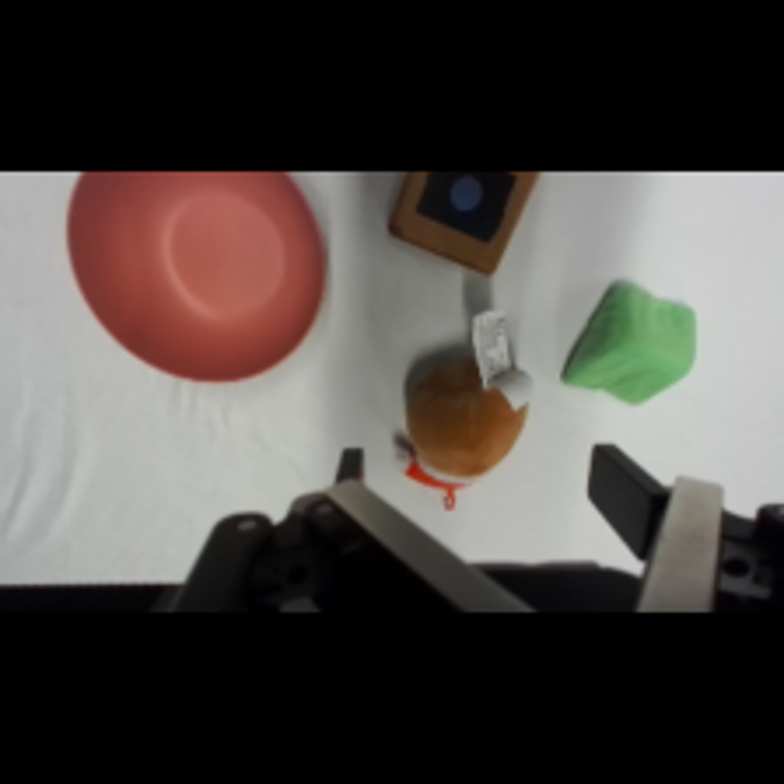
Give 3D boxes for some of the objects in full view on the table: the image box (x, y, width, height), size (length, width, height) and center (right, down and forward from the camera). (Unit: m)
1. green block: [564, 284, 132, 122]; [0.091, 0.074, 0.054]; [0.196, -0.037, 0.351] m
2. red bowl: [70, 172, 256, 210]; [0.165, 0.148, 0.054]; [-0.133, -0.088, 0.323] m

